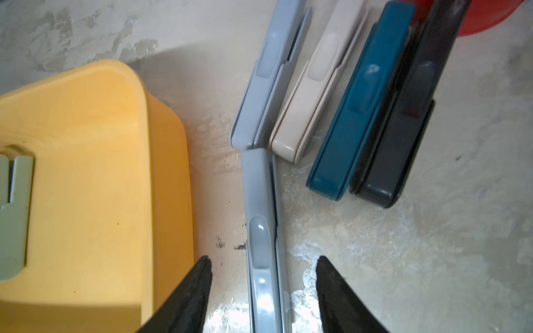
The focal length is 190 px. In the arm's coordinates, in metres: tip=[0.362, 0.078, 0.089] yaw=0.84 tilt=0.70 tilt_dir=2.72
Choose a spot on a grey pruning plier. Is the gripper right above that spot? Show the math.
Grey pruning plier: at (264, 231)
Going straight down, the gripper lands at: (280, 251)
Offset right in the picture ≈ -0.011 m
Offset up in the picture ≈ 0.013 m
Picture right, in the arm's axes = (cos(yaw), sin(yaw)) = (cos(0.84), sin(0.84)) = (0.667, 0.745)
Picture up, in the arm's axes = (-sin(yaw), cos(yaw)) = (-0.745, 0.667)
Move = offset right · picture right + offset up · picture up = -0.011 · (0.667, 0.745) + 0.013 · (-0.745, 0.667) = (-0.017, 0.000) m
Goal = tip + move = (0.362, 0.078) + (-0.017, 0.000) = (0.345, 0.078) m
Distance to move = √((-0.017)² + 0.000²) = 0.017 m
Lined up (within 0.02 m)? 0.017 < 0.02, so yes
